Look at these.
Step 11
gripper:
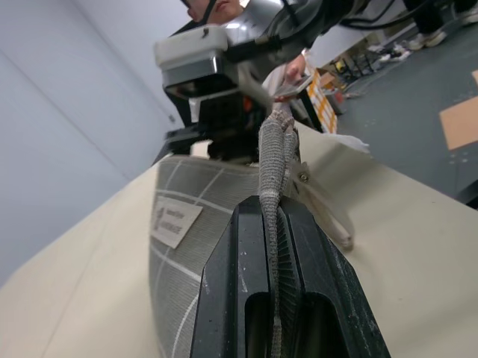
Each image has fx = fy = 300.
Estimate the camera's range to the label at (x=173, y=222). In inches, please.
Around 6.9 inches.
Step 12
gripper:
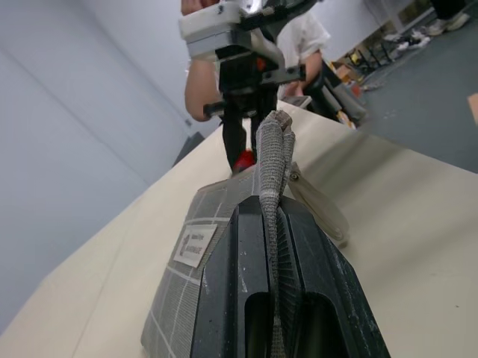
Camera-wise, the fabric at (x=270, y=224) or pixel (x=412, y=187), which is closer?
The fabric at (x=270, y=224).
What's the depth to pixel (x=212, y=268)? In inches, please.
Around 2.6 inches.
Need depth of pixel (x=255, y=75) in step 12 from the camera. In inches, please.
Around 9.4 inches.
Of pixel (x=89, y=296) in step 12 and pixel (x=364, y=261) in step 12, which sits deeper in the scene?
Pixel (x=89, y=296) in step 12.
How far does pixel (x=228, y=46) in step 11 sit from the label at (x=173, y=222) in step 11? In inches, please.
Around 4.3 inches.
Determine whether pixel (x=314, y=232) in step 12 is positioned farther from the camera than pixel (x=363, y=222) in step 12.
Nope.
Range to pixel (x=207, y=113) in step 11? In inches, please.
Around 7.9 inches.
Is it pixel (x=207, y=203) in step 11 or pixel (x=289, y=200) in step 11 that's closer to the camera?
Pixel (x=289, y=200) in step 11.
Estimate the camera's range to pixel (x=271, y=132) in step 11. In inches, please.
Around 4.1 inches.
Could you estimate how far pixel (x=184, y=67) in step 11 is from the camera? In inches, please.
Around 6.3 inches.
